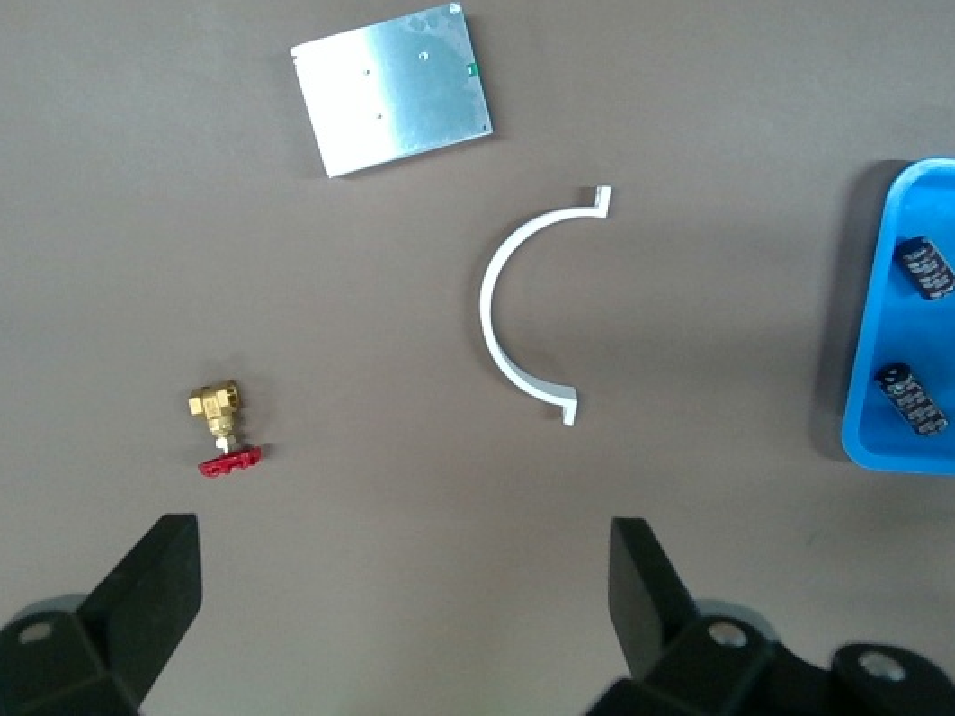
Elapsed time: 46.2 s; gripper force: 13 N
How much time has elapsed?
46.2 s
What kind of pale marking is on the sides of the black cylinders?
Text
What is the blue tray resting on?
A grey-brown surface
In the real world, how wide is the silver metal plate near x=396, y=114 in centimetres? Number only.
13.2
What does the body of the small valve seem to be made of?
It seems to be made of brass.
